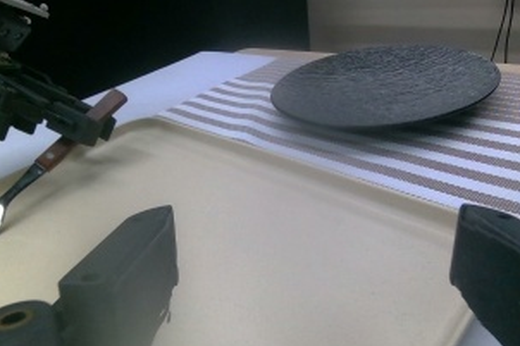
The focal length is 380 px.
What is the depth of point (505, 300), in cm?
7.9
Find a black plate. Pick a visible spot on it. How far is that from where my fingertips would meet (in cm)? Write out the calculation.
Where the fingertips would meet: at (309, 224), depth ≈ 11.2 cm
Black plate: at (377, 86), depth ≈ 38.1 cm
Ahead = object depth - fingertip depth = 38.1 - 11.2 = 26.9 cm
Right of the fingertips ≈ 9.1 cm
Down from the fingertips ≈ -12.4 cm
Total distance = √(ahead² + right² + down²) = √(26.9² + 9.1² + (-12.4)²) = 31.0 cm
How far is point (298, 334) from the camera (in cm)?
16.8
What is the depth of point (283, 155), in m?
0.28
